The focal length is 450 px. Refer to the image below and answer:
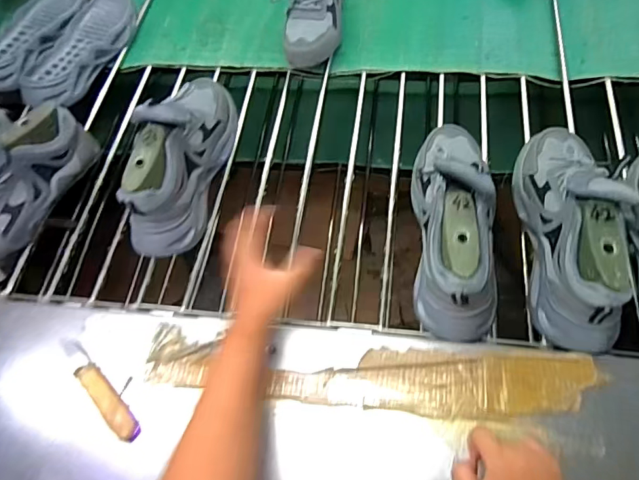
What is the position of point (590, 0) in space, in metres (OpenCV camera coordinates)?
(0.546, -0.482, 0.843)

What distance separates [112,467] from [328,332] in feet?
0.984

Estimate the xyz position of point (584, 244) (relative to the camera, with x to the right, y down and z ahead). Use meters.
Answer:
(0.301, 0.004, 0.496)

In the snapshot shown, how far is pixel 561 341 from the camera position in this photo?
55.4 cm

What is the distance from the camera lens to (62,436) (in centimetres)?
59.0

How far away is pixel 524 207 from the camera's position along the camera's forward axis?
0.635m

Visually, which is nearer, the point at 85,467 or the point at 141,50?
the point at 85,467

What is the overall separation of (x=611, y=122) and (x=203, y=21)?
0.820 meters

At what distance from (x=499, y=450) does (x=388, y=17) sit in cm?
79.2

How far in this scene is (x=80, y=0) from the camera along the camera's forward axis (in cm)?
98.6

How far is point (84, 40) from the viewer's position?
36.76 inches

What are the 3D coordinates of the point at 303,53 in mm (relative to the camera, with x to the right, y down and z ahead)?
(-28, -345, 804)

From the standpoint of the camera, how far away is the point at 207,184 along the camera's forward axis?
73.4cm

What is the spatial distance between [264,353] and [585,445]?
38.1 centimetres

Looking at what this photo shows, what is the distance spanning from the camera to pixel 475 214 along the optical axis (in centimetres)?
51.8

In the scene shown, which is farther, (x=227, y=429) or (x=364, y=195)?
(x=364, y=195)

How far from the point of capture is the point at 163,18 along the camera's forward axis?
3.162ft

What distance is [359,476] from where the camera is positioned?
0.524 m

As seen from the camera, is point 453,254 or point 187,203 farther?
point 187,203

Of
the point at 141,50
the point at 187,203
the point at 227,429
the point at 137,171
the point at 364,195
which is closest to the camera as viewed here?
the point at 227,429

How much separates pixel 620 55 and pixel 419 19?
377mm

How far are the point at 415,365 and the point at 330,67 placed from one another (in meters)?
0.574

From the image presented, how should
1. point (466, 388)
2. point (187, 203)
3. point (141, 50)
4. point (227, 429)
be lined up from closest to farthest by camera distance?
point (227, 429) < point (466, 388) < point (187, 203) < point (141, 50)
